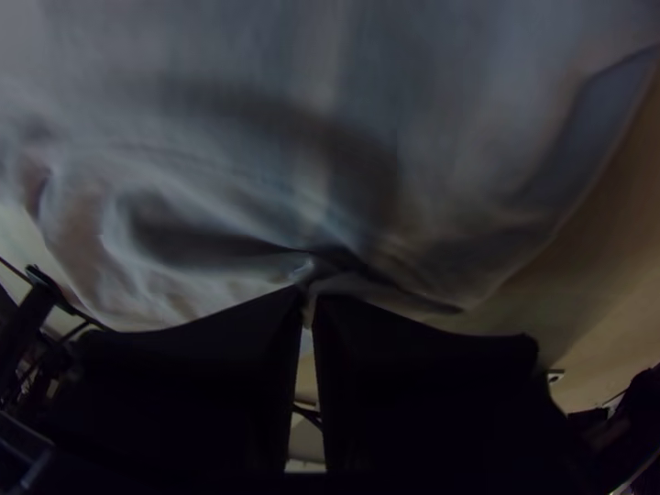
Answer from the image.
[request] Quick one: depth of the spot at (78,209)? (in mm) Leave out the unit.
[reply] 97
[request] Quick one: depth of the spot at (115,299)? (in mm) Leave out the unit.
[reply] 134
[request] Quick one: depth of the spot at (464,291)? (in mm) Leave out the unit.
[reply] 99
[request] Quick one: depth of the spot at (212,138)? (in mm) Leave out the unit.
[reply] 72
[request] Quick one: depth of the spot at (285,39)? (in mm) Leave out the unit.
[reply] 54
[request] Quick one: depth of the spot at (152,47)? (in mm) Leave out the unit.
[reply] 55
